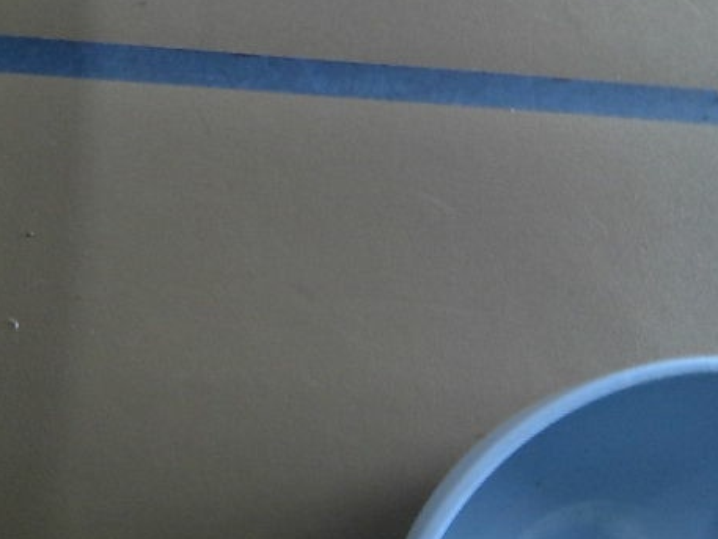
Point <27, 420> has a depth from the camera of 18 centimeters.
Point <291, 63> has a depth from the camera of 19 centimeters.
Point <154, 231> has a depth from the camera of 19 centimeters.
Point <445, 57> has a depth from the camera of 20 centimeters.
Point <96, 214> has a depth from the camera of 18 centimeters.
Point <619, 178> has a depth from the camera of 20 centimeters.
